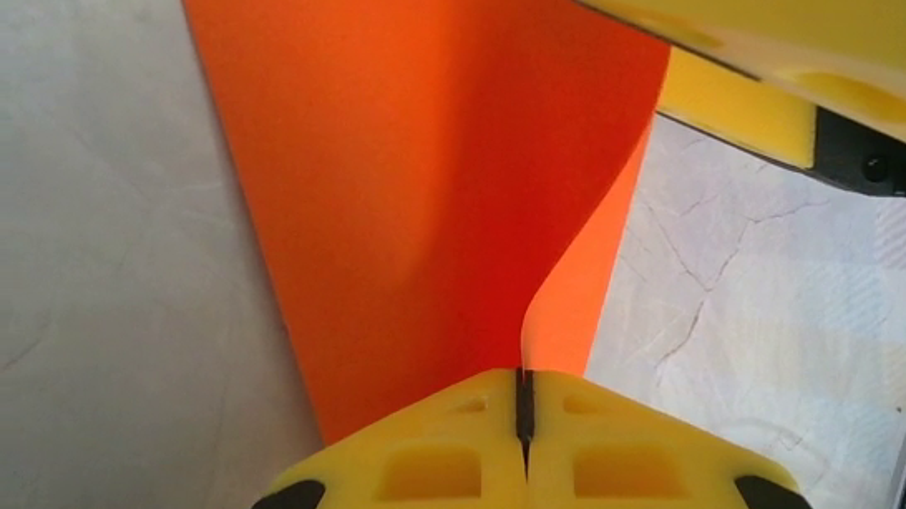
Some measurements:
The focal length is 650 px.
Fingertips: closer than 2 cm to the orange sheet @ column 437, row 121?
a: No
b: Yes
a: No
